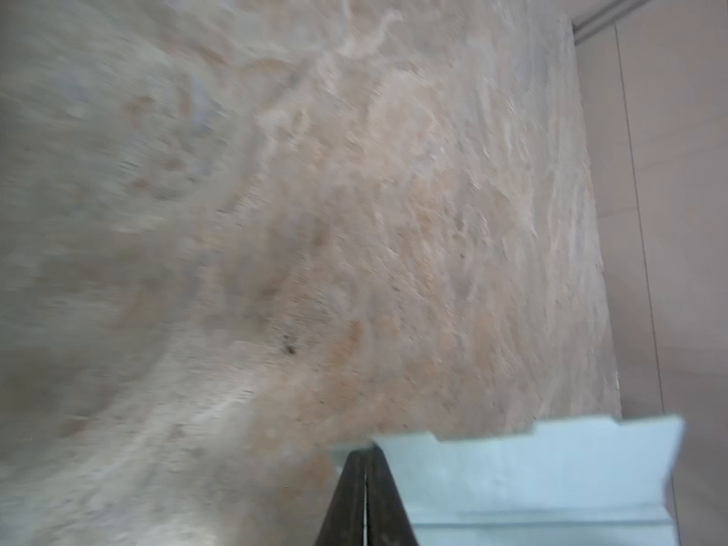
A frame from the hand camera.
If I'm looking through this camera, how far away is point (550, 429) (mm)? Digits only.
83

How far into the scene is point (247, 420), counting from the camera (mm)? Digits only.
148

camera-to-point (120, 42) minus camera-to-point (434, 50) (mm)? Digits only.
-146

